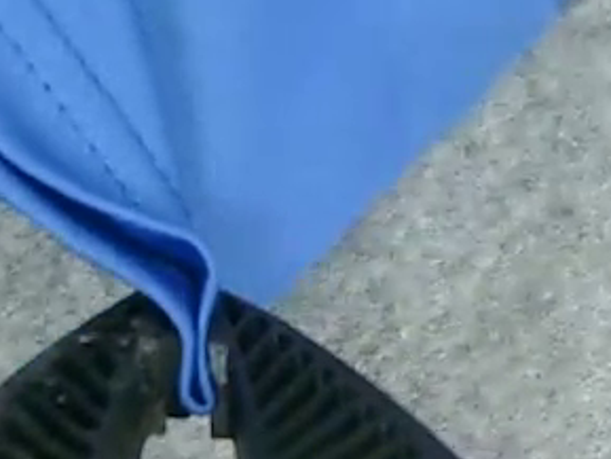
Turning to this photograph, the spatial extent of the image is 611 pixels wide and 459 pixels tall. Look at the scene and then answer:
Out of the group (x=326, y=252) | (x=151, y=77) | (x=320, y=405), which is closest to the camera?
(x=320, y=405)

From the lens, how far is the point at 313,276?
0.607ft

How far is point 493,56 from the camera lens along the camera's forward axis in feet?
0.578

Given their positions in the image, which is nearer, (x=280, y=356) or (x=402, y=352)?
(x=280, y=356)

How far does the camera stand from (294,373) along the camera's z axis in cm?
11.4

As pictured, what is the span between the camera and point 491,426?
0.212m

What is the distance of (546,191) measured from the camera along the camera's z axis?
0.196 m

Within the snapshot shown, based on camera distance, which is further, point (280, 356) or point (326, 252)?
point (326, 252)

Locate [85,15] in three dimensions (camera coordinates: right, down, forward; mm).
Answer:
(-34, -33, 147)

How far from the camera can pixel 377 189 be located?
17.4 cm

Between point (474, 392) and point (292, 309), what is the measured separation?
4.8cm

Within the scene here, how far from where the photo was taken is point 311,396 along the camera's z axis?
0.110m

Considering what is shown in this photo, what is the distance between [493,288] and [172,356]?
0.096m

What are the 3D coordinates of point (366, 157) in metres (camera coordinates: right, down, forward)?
(0.011, -0.013, 0.172)

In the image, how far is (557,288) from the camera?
205 mm

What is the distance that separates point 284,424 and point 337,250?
8.2cm

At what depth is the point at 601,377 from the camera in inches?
8.56

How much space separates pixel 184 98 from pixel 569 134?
0.082m

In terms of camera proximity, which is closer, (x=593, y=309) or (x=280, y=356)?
(x=280, y=356)

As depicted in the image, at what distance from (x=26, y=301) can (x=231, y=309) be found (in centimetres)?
5.3

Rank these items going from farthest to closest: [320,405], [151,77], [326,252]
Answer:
[326,252], [151,77], [320,405]

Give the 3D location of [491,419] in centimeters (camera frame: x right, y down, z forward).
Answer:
(4.0, 4.1, 21.1)

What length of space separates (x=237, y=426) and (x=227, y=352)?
0.037ft
